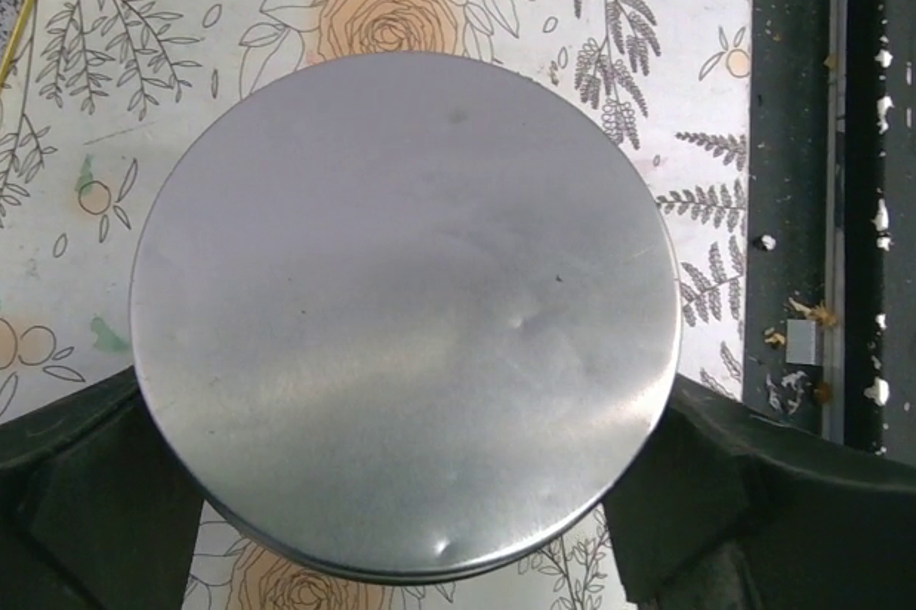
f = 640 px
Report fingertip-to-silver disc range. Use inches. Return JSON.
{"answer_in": 2.3}
